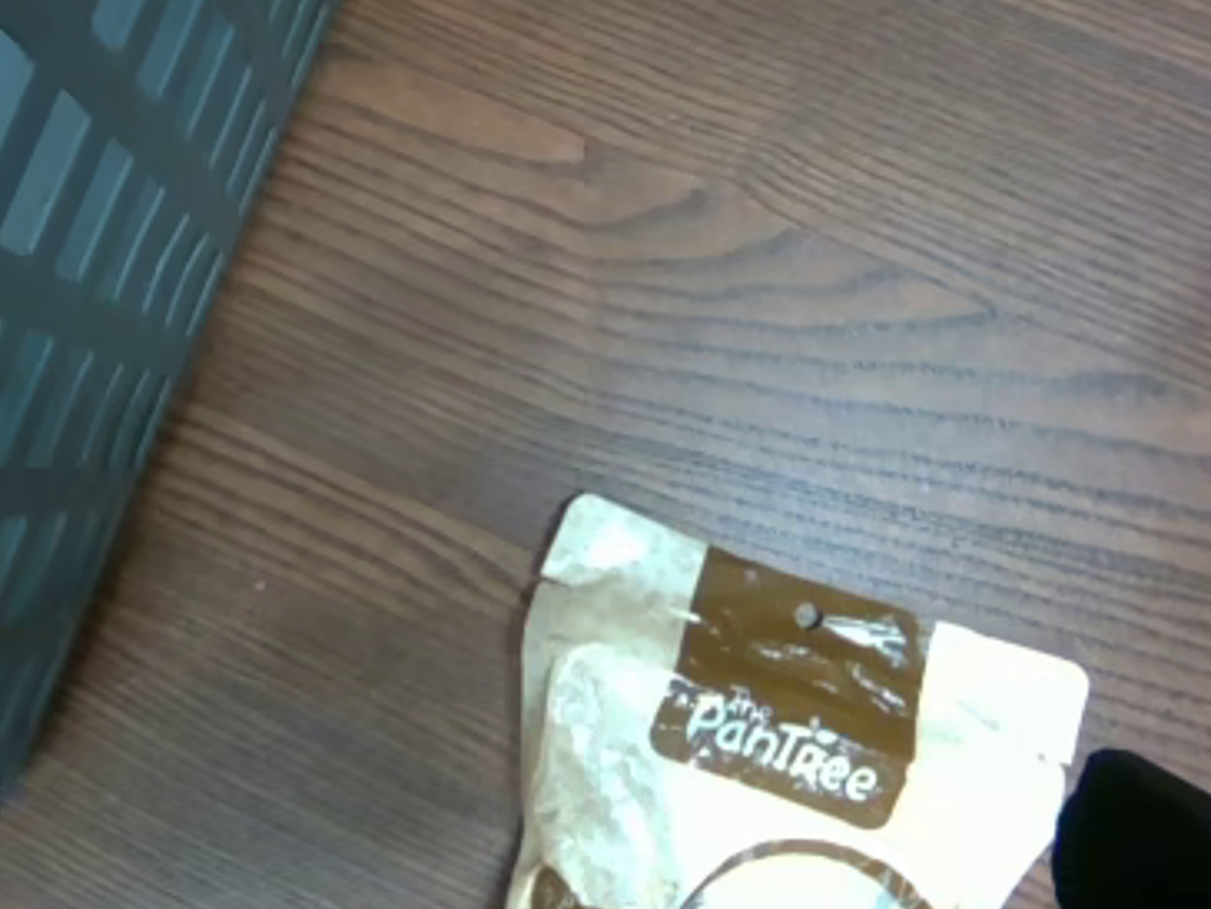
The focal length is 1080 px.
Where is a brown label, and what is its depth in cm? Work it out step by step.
Position in the image: (791, 708)
Opposite edges: (682, 653), (912, 727)
Size in the image = sqrt((912 - 682)^2 + (727 - 653)^2) = 242 px
True size: about 6.8 cm
Depth = focal length * true size / size in the image = 1080 * 6.8 / 242 = 30.3 cm
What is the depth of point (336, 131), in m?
0.337
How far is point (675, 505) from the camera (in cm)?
32.4
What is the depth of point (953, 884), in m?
0.300
